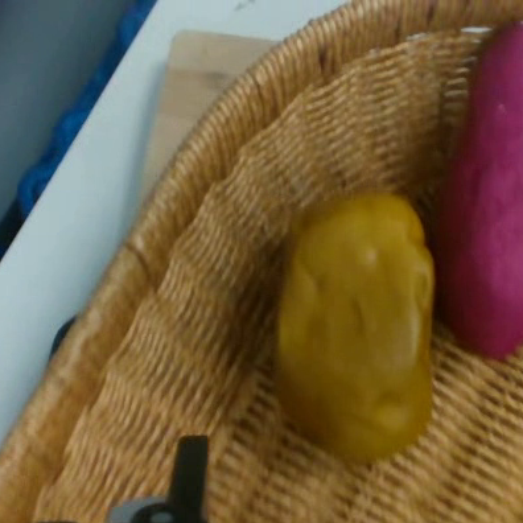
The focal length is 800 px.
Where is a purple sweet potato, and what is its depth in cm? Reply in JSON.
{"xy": [501, 225], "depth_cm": 26.4}
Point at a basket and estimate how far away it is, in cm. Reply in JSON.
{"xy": [350, 106], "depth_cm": 29.7}
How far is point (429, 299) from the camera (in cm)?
26.2
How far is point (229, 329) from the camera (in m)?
0.302
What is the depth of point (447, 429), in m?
0.296
